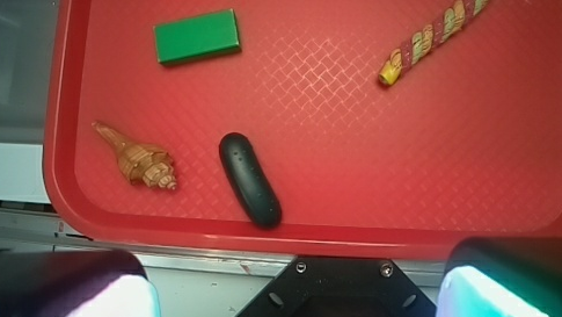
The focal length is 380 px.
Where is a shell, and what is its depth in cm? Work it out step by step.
Pixel: (138, 157)
Opposite edges: (125, 177), (139, 143)
Size in the image = sqrt((139 - 125)^2 + (177 - 143)^2) = 37 px
True size: about 2.5 cm
Depth = focal length * true size / size in the image = 380 * 2.5 / 37 = 25.7 cm
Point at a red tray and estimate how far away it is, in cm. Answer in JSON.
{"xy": [537, 83], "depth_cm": 28.6}
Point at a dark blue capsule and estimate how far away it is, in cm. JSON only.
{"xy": [248, 179], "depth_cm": 25.8}
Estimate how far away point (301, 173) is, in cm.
28.3
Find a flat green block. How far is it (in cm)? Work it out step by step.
Pixel: (198, 37)
Opposite edges: (156, 45), (238, 29)
Size in the image = sqrt((238 - 156)^2 + (45 - 29)^2) = 84 px
True size: about 6.2 cm
Depth = focal length * true size / size in the image = 380 * 6.2 / 84 = 28.0 cm
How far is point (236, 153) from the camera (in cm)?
26.1
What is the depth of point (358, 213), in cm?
28.0
